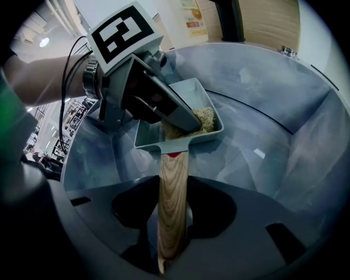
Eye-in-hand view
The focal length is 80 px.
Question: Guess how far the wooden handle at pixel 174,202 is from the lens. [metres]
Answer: 0.076 metres, roughly.

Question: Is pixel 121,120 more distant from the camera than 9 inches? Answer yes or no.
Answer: No

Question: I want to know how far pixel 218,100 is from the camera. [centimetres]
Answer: Estimated at 19.6 centimetres.

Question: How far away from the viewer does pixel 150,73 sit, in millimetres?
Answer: Somewhere near 66 millimetres.

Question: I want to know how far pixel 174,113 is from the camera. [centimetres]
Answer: About 9.8 centimetres from the camera.

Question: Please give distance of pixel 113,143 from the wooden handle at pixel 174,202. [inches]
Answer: Approximately 10.4 inches.

